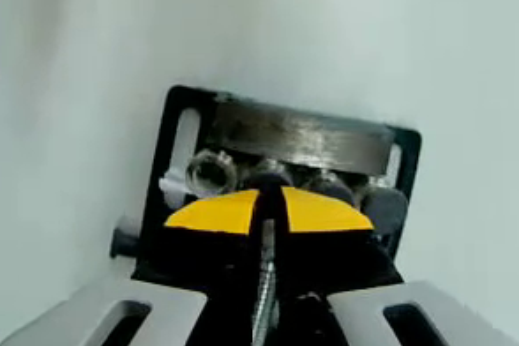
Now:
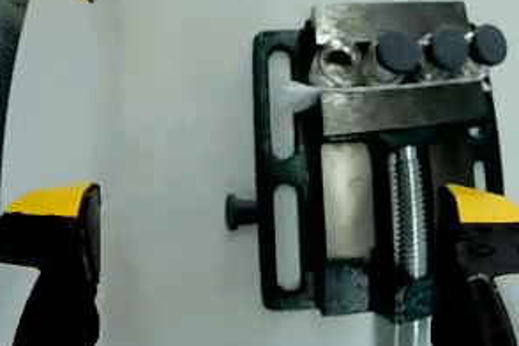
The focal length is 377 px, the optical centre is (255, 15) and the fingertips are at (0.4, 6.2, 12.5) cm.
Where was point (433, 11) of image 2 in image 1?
[347, 140]
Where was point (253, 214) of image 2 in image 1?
[133, 249]
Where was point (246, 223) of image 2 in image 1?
[125, 255]
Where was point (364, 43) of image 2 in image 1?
[255, 157]
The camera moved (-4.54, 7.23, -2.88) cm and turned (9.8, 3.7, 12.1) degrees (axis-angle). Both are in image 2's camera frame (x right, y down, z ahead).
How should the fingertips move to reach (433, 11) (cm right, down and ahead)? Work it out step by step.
Same point in image 1: (347, 140)
Lens distortion: large, but it mostly cancels out here
With the camera's turn undone = (347, 140) rotated by (-9.8, -3.7, -12.1) degrees = (360, 192)
Shift in y = 192 - 11 = 181 px
Pixels from centre = 192 - 15 = 177 px
Depth = (focal length * move down - pixels from centre * move ahead) / shift = (377 * 7.23 - 177 * (-2.88)) / 181 = (2725.71 - (-509.76)) / 181 = 3235.47 / 181 = 17.9 cm
Right of the camera ≈ 9.2 cm
Down from the camera ≈ -0.2 cm
From the fingertips = (right, down, depth) - fingertips = (9.2, -0.2, 17.9) - (0.4, 6.2, 12.5) = (8.8, -6.4, 5.4) cm
Between the fingers? no
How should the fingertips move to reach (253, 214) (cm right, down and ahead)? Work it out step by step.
Same point in image 1: (133, 249)
Lens distortion: too large to triangulate
Depth by eye ≈ 17.0 cm
Right of the camera ≈ -0.1 cm
Down from the camera ≈ 10.0 cm
From the fingertips = (right, down, depth) - fingertips = (-0.1, 10.0, 17.0) - (0.4, 6.2, 12.5) = (-0.5, 3.8, 4.5) cm
Between the fingers? no
